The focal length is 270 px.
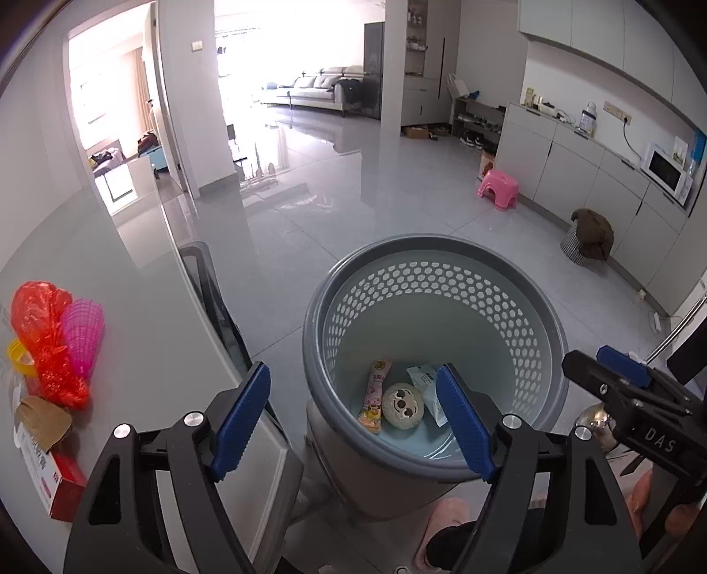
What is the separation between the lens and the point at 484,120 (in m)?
2.807

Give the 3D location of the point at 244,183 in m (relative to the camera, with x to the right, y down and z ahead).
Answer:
(-0.950, -0.978, 2.072)

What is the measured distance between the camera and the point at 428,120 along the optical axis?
3.064 m

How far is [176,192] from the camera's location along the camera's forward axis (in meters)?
2.061

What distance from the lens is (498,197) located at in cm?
177.5

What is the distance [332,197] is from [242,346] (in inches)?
49.85

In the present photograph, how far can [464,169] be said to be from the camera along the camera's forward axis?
2.315m

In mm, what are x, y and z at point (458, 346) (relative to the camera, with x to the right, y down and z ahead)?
(157, 77, 380)

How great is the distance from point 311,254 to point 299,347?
56.3cm

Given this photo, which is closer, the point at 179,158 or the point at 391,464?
the point at 391,464

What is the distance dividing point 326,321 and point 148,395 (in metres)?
0.175

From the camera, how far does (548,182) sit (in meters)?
1.591

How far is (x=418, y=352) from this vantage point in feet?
1.397

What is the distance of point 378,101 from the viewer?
3.274 m

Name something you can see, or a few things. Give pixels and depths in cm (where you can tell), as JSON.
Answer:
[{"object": "white-teal packet", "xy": [422, 382], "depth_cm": 41.4}, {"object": "pink snack wrapper", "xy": [376, 398], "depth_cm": 41.7}, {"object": "red-and-white box", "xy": [53, 481]}, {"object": "grey table", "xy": [133, 336], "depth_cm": 18.9}, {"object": "grey perforated basket", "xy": [435, 247], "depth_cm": 31.5}, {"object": "red plastic bag", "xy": [42, 336]}]

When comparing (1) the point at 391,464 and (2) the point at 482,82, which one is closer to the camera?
(1) the point at 391,464

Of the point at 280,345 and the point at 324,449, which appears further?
the point at 280,345

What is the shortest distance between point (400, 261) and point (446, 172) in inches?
92.13
